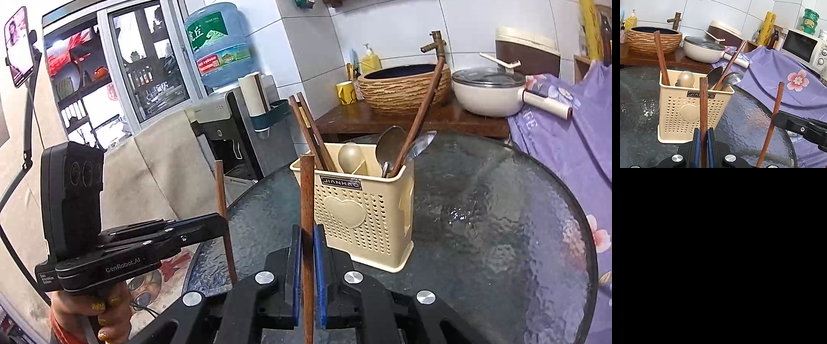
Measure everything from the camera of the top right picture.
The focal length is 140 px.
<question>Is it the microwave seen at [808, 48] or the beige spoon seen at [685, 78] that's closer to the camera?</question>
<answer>beige spoon</answer>
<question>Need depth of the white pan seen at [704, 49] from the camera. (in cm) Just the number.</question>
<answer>80.8</answer>
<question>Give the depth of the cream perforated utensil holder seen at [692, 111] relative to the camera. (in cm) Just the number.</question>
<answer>25.8</answer>
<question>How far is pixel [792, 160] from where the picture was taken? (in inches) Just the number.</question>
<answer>14.0</answer>
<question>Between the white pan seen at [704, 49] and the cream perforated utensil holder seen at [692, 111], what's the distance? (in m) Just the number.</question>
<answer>0.611</answer>
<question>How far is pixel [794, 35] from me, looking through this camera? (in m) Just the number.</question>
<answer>1.004</answer>
